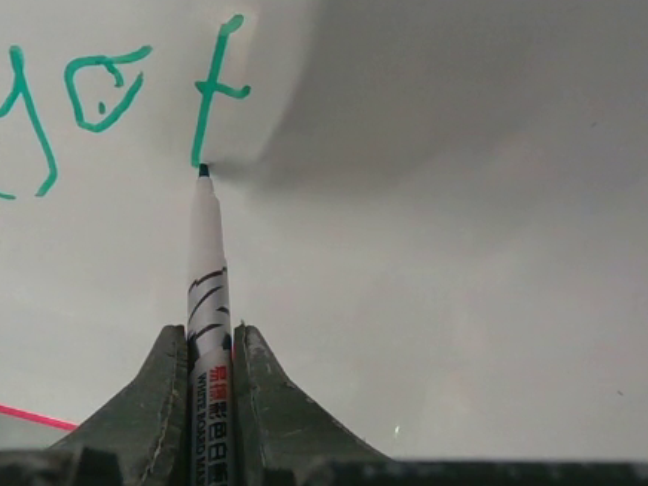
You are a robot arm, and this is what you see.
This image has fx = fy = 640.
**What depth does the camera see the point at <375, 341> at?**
9.0 inches

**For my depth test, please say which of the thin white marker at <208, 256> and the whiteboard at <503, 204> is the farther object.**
the whiteboard

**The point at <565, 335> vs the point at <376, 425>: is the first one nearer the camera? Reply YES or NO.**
YES

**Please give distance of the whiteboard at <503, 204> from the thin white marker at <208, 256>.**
3.3 inches

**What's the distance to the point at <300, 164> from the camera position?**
7.1 inches

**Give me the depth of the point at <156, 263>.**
8.3 inches

